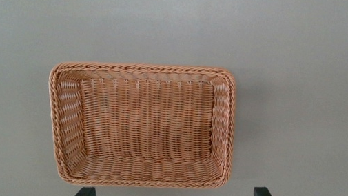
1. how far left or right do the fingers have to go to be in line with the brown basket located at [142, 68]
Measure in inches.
For the brown basket located at [142, 68]: 3.2 in left.
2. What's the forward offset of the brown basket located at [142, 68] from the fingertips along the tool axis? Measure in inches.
Still 12.9 in.
